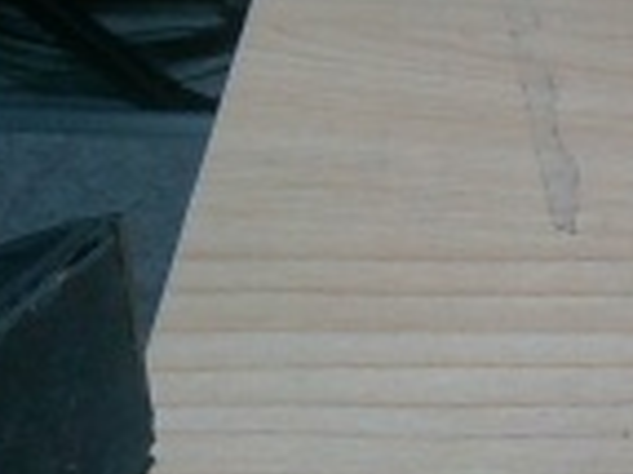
can see the faint scratch - true
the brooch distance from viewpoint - no brooch in this image
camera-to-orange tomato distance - not visible
the spot at [81, 458] camera distance - 8.4 centimetres
